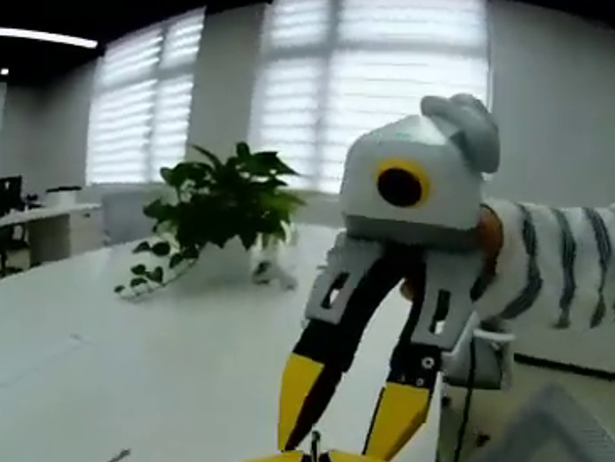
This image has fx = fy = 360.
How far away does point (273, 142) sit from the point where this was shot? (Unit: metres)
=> 2.72 metres.
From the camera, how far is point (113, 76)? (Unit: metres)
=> 3.54 metres.
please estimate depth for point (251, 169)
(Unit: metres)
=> 0.89 metres.
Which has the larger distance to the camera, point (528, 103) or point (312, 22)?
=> Point (312, 22).
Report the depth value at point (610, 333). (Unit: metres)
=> 1.79 metres.
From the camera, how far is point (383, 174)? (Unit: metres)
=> 0.17 metres.
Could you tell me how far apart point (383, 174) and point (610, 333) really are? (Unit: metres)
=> 2.76 metres.
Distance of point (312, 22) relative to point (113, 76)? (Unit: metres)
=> 2.52 metres.
